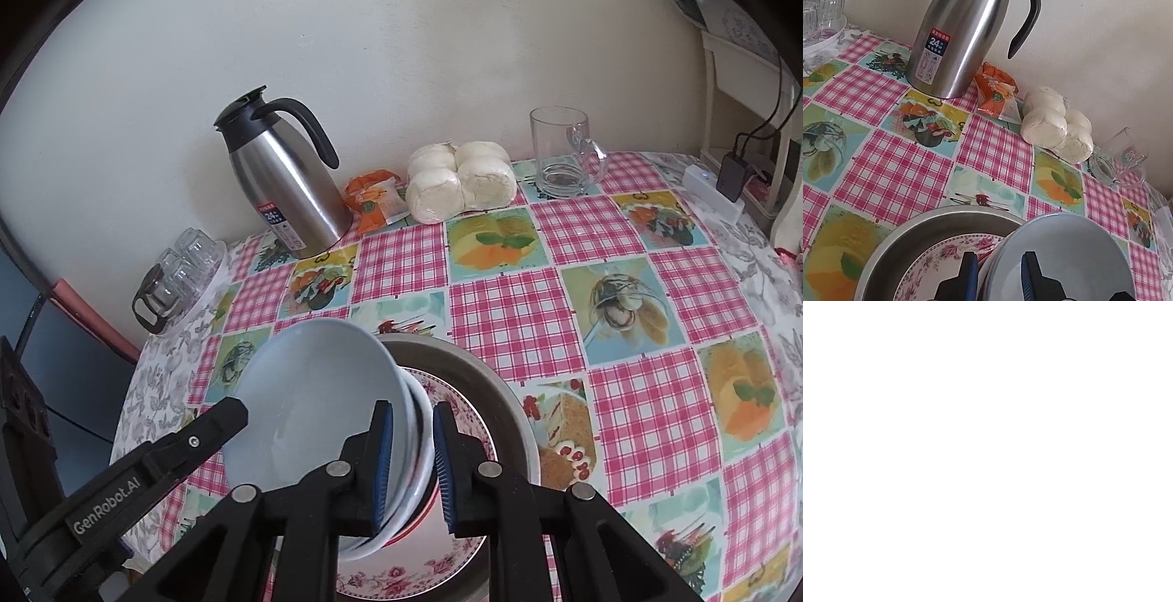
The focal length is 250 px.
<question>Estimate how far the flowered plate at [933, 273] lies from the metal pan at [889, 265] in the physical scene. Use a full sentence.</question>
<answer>Measured in 3D, the distance from the metal pan at [889, 265] to the flowered plate at [933, 273] is 1.8 inches.</answer>
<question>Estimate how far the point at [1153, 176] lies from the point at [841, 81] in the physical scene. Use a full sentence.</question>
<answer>Measured in 3D, the distance from the point at [841, 81] to the point at [1153, 176] is 33.0 inches.</answer>
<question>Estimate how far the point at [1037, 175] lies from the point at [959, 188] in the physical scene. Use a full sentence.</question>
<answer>Measured in 3D, the distance from the point at [959, 188] to the point at [1037, 175] is 5.7 inches.</answer>
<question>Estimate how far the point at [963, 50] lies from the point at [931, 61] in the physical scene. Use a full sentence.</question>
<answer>Measured in 3D, the distance from the point at [931, 61] to the point at [963, 50] is 2.1 inches.</answer>
